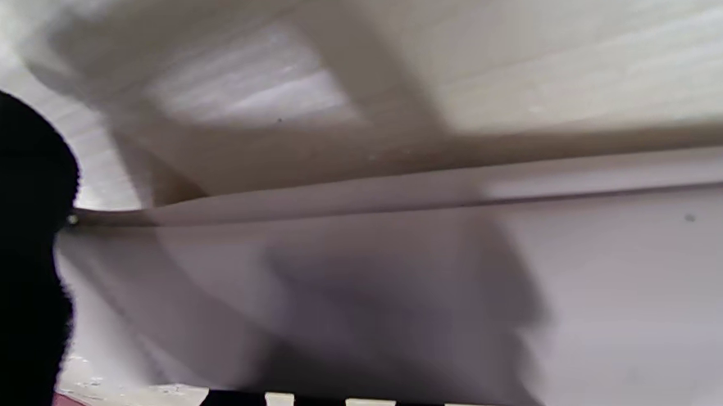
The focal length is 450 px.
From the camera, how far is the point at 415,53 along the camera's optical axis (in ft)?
0.23

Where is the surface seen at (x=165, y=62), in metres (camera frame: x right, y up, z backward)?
(-0.036, 0.026, -0.080)

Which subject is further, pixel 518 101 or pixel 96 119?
pixel 96 119

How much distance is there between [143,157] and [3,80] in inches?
1.28

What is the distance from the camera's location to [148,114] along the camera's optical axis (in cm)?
9.1

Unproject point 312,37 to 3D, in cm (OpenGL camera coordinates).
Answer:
(-0.8, 2.6, -7.1)

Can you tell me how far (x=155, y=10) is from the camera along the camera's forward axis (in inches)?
2.86

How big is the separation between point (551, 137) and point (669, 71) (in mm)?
18

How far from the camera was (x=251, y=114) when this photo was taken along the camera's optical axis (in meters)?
0.09

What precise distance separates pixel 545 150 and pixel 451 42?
0.085ft

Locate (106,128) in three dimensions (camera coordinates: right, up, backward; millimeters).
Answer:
(-57, 17, -96)

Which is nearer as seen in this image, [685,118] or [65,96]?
[685,118]

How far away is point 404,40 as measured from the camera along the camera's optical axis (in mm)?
69

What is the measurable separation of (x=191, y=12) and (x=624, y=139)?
0.07 meters

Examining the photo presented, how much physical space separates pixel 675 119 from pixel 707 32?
0.046 feet

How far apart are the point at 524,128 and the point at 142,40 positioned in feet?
0.22

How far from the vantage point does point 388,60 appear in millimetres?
72

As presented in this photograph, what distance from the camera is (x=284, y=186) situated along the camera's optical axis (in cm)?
9.9

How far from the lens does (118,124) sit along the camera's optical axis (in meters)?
0.10

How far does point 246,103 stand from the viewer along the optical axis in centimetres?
8.4
